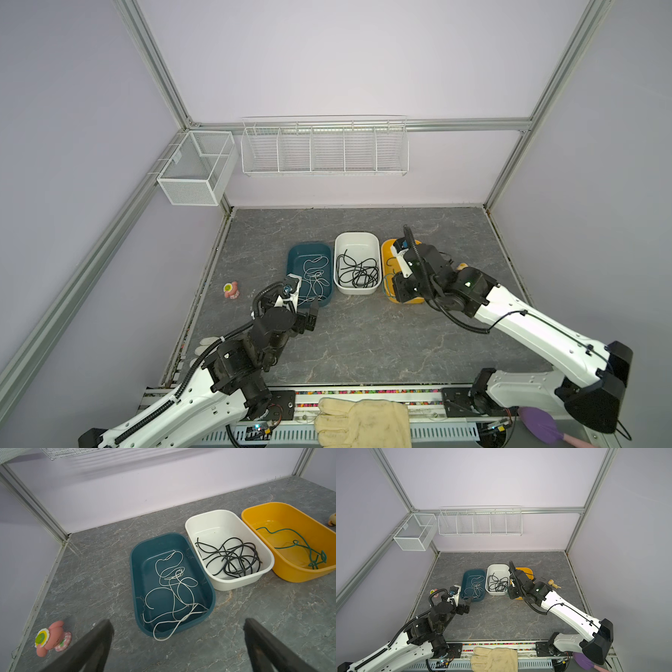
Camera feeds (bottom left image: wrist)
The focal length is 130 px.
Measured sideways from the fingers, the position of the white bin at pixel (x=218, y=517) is 15.6 cm to the right.
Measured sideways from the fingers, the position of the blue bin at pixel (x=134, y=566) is 10.4 cm to the left.
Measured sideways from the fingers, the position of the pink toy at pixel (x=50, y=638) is 24.7 cm to the left.
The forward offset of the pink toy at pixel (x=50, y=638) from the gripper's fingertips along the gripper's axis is 10.8 cm.
